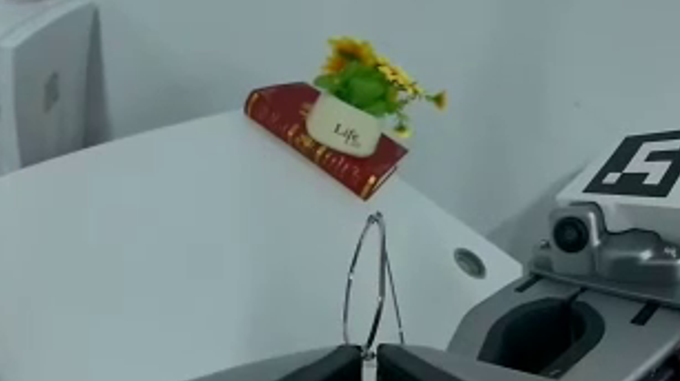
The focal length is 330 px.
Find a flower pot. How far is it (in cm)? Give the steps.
Position in the image: (340, 127)
Edges: (311, 111), (374, 143)
Apparent size = √((374 − 311)² + (143 − 111)²) = 71 px
Physical size ≈ 11.5 cm
Distance = focal length × physical size / apparent size = 330 × 11.5 / 71 = 53.5 cm
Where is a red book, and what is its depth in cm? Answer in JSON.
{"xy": [280, 107], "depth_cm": 57.4}
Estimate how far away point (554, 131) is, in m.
1.038
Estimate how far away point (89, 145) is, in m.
0.683
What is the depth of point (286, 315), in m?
0.326
